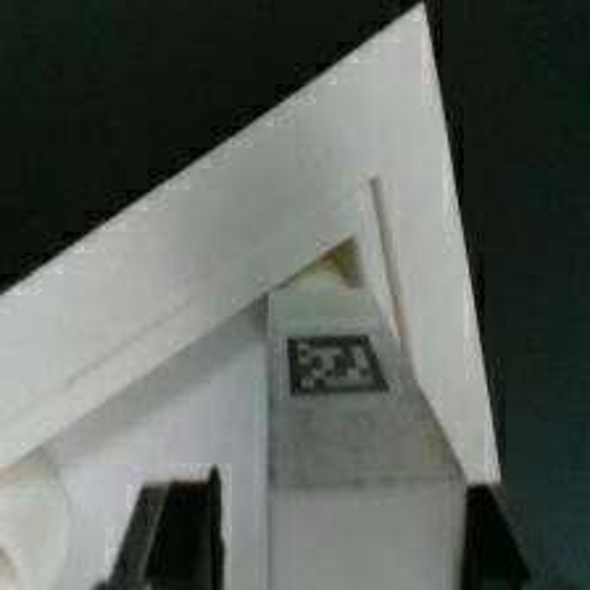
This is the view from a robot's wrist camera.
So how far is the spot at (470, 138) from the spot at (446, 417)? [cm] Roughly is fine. 6 cm
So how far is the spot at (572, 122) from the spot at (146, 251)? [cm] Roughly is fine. 15 cm
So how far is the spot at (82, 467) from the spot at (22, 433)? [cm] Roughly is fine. 3 cm
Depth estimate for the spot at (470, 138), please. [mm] 151 mm
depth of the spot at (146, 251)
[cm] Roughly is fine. 12 cm
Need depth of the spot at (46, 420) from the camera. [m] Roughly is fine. 0.13 m
